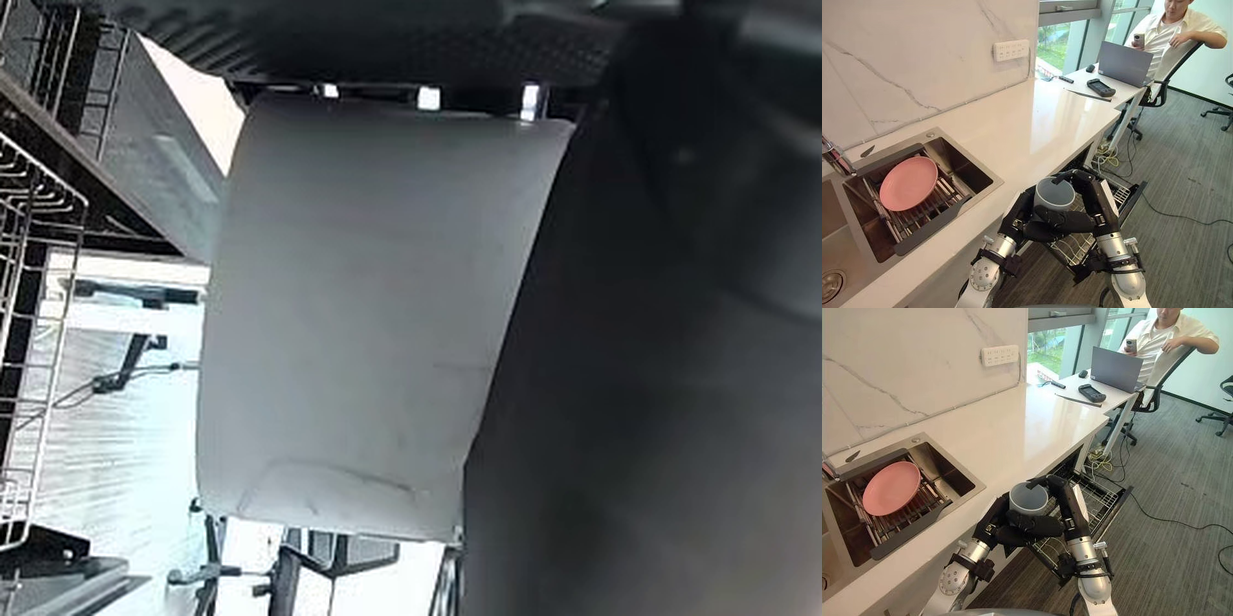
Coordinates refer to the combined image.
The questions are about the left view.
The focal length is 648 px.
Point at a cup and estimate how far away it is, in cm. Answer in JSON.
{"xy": [356, 313], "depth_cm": 8.2}
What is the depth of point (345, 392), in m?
0.082
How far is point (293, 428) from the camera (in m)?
0.084
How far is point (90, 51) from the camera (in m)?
0.308
